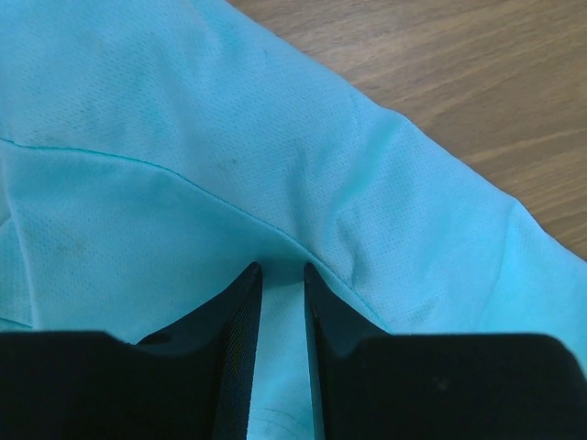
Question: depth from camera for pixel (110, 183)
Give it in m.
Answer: 0.125 m

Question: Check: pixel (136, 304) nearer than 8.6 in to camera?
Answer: yes

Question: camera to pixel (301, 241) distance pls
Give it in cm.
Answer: 15.5 cm

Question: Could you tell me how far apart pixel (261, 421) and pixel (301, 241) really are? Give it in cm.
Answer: 9.0 cm

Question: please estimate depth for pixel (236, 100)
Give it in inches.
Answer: 5.1 in

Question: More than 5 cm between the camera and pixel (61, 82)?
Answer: yes

